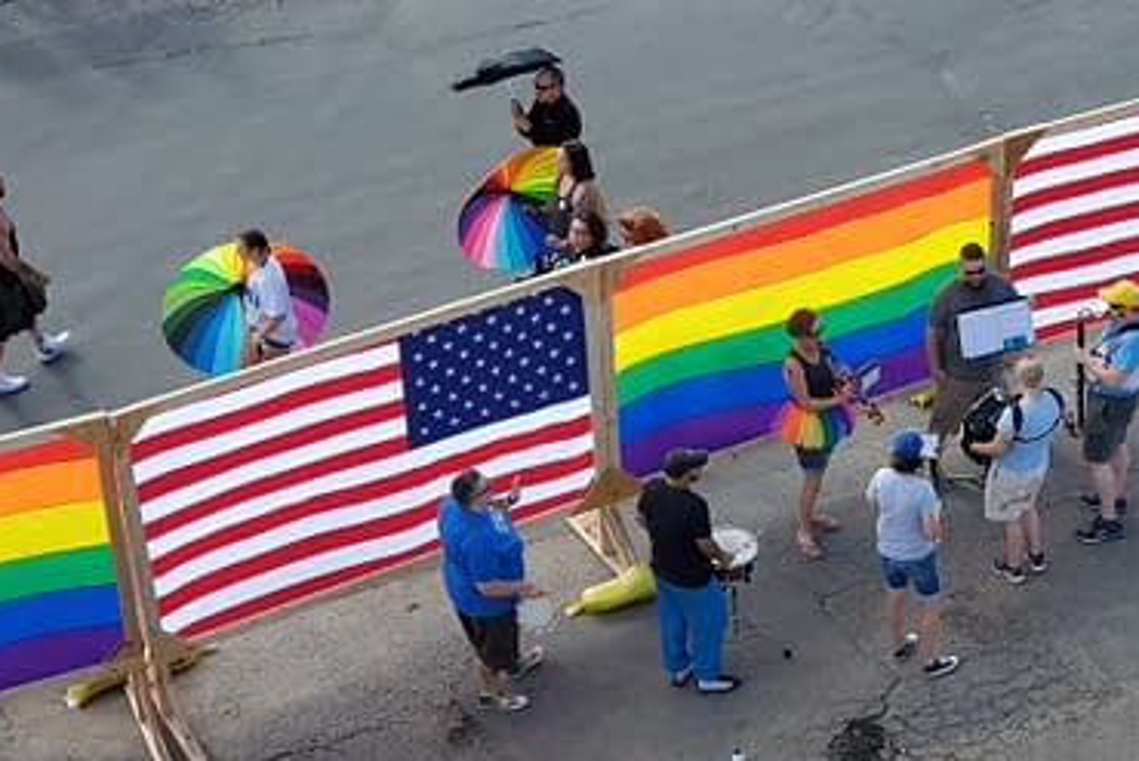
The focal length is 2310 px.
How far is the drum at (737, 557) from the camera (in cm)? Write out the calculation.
Opposite edges: (731, 525), (731, 586)
Real size ≈ 31.1 cm
Apparent size = 586 − 525 = 61 px
Depth = focal length × real size ÷ apparent size = 2310 × 31.1 ÷ 61 = 1177.7 cm
